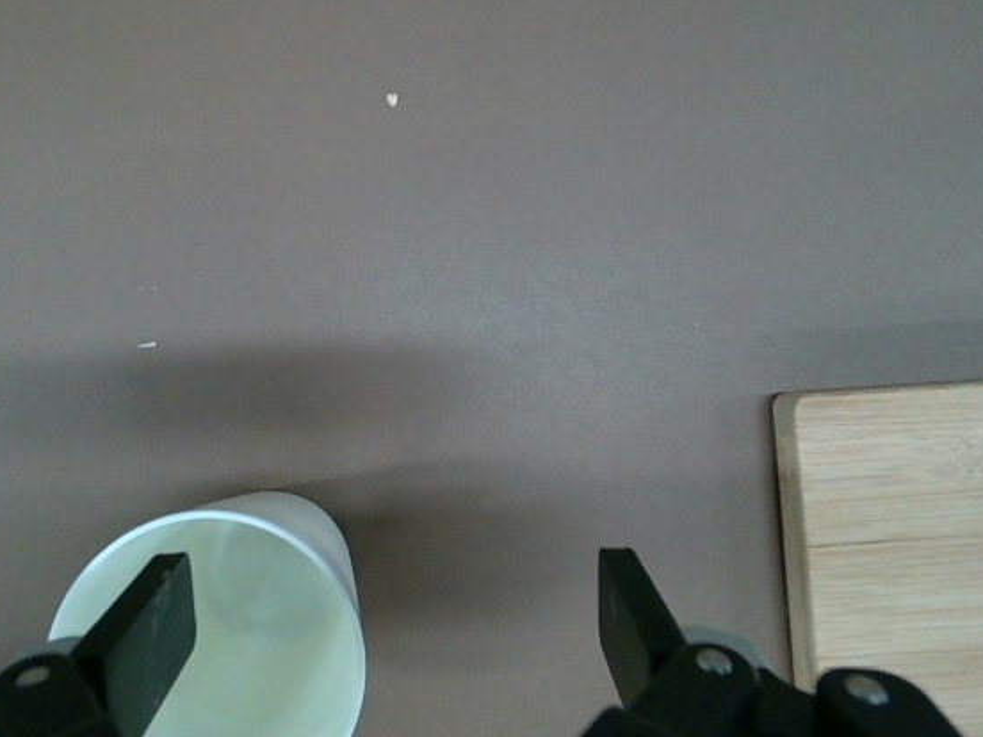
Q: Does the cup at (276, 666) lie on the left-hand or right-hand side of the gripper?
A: left
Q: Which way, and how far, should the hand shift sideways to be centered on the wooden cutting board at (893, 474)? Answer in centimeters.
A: right 17cm
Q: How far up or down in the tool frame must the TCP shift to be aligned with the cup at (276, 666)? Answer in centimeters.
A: down 7cm
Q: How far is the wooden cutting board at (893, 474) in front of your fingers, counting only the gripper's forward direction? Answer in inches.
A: 3in
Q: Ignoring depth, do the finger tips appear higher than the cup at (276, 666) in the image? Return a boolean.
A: true
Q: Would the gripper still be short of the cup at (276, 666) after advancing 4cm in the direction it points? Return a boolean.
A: true
